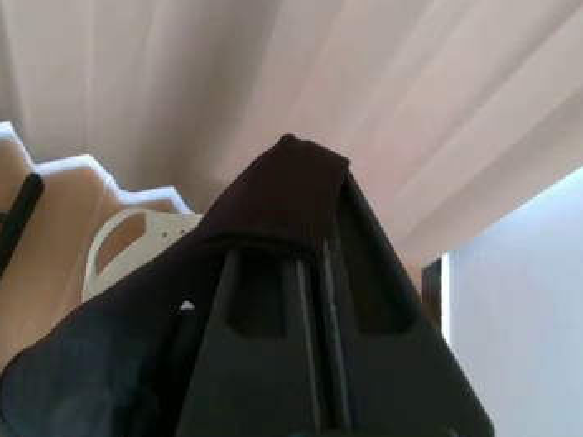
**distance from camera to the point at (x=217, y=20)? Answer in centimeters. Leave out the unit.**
80.1

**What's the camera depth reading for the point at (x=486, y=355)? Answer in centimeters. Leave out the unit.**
109.8

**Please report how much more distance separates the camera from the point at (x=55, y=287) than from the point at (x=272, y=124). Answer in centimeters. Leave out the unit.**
14.5

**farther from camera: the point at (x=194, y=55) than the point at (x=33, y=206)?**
no

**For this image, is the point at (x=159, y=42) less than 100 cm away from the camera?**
yes

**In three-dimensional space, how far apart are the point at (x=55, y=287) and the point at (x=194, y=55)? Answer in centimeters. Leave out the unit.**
58.8

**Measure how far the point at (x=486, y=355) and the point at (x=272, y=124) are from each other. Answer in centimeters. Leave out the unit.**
61.9

